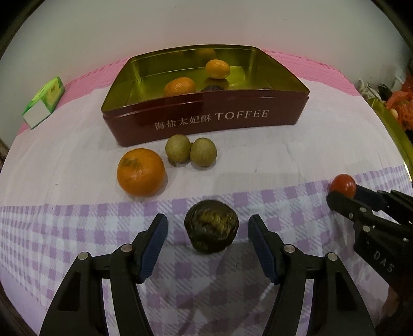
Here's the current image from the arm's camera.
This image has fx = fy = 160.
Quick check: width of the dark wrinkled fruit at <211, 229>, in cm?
3.7 cm wide.

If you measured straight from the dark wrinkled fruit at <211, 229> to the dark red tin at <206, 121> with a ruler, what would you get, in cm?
The distance is about 10.6 cm.

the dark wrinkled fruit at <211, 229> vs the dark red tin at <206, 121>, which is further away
The dark red tin, it's more distant.

